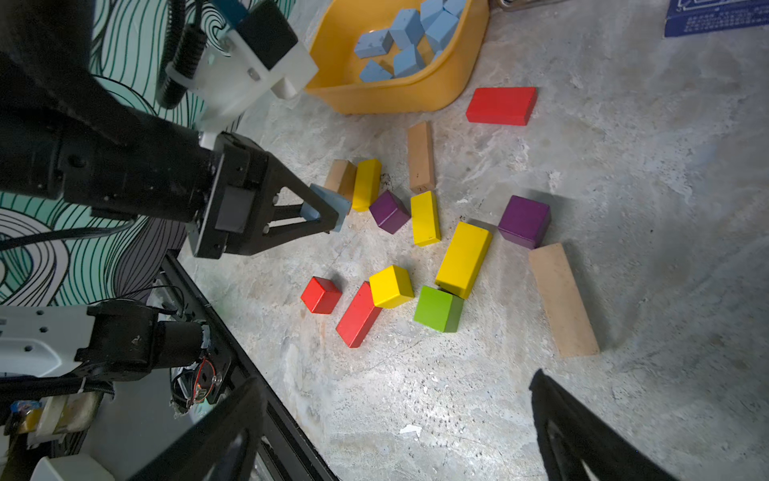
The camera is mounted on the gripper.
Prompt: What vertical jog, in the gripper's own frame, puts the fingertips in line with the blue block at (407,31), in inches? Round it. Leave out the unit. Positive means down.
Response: -6

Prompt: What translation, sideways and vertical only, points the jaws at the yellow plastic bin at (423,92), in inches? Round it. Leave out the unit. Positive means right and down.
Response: [1, -3]

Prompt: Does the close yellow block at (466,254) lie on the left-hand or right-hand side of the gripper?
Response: right

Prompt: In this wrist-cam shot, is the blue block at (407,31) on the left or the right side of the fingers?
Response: right

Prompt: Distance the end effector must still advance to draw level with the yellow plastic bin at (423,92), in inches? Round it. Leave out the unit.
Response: 10

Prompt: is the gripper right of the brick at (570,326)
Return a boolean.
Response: false

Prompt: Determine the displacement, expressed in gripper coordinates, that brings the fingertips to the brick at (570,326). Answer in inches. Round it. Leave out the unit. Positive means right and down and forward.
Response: [5, 2, 3]

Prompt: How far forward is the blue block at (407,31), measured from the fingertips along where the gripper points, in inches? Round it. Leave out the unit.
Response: 14

